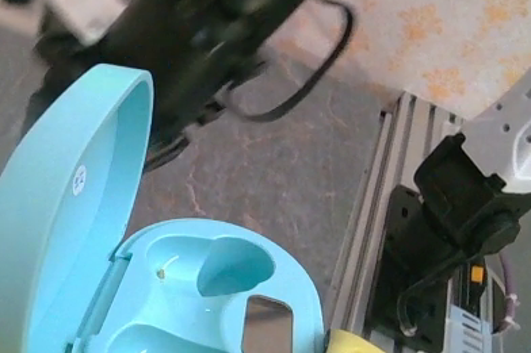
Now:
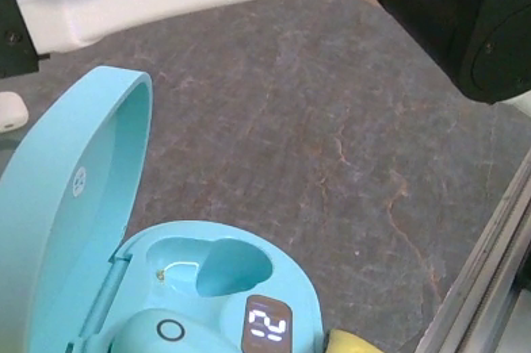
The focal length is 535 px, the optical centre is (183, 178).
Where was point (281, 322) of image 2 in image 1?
moved
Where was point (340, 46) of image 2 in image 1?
hidden
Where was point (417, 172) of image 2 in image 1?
[270, 214]
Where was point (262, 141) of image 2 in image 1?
hidden
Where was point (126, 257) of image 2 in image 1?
moved
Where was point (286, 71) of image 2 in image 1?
hidden
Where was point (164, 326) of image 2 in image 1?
moved
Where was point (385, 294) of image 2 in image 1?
out of view
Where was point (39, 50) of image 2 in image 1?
moved
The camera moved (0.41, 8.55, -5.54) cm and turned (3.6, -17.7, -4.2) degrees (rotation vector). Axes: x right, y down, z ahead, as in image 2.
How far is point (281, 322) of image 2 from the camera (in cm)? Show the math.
Same point in image 1: it moved, so can't triangulate
Estimated depth ≈ 9.1 cm
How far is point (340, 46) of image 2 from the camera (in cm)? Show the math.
Same point in image 1: hidden, so can't triangulate
Estimated depth ≈ 68.1 cm
